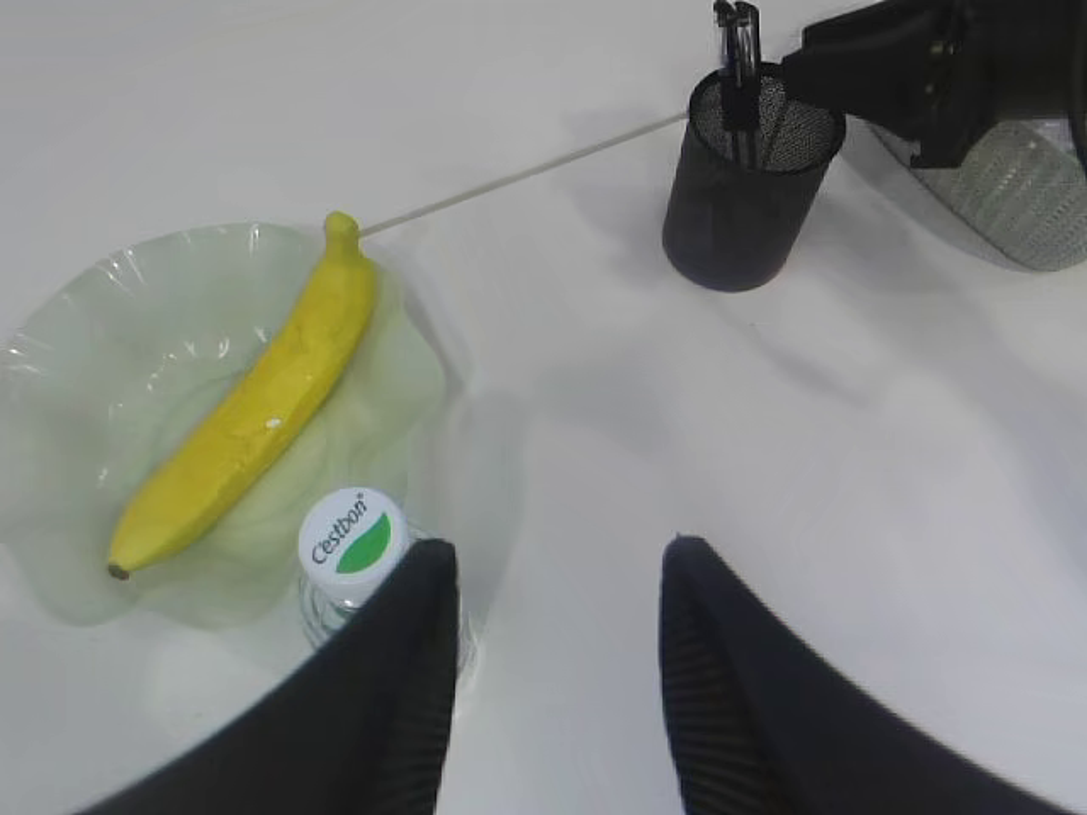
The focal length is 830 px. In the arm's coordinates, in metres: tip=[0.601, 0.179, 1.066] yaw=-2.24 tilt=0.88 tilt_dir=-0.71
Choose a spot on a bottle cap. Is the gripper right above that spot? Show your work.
Bottle cap: at (349, 533)
Going straight down, the gripper lands at: (523, 771)
Offset right in the image: about -0.055 m
Offset up in the image: about 0.050 m
Image right, in the arm's axes = (cos(yaw), sin(yaw)) = (cos(-2.24), sin(-2.24)) = (-0.620, -0.784)
Image up, in the arm's axes = (-sin(yaw), cos(yaw)) = (0.784, -0.620)
Move = offset right * image right + offset up * image up = -0.055 * (-0.620, -0.784) + 0.050 * (0.784, -0.620) = (0.073, 0.012) m
Target = tip + move = (0.601, 0.179) + (0.073, 0.012) = (0.674, 0.191) m
Distance to move = sqrt(0.073^2 + 0.012^2) = 0.074 m
Lined up (within 0.02 m)? 0.074 >= 0.02, so no
